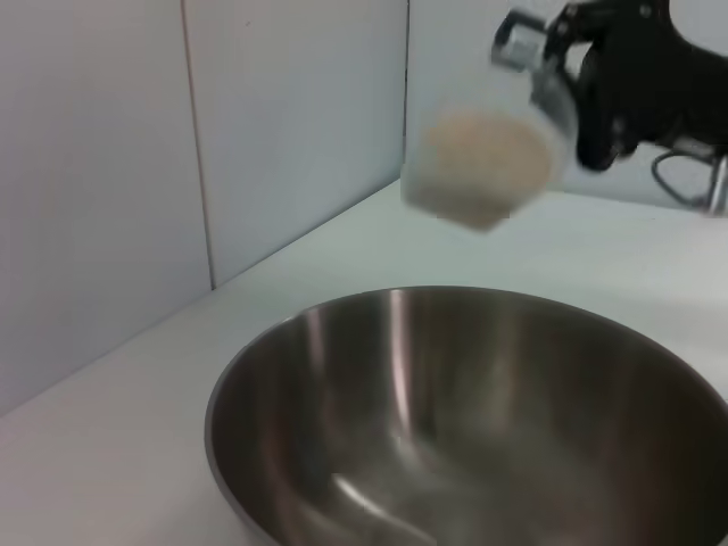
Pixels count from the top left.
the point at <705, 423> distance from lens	0.303 meters
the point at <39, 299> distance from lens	0.442 meters
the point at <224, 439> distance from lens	0.294 meters
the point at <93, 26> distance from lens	0.431 meters
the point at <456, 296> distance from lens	0.401 meters
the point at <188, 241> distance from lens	0.553 meters
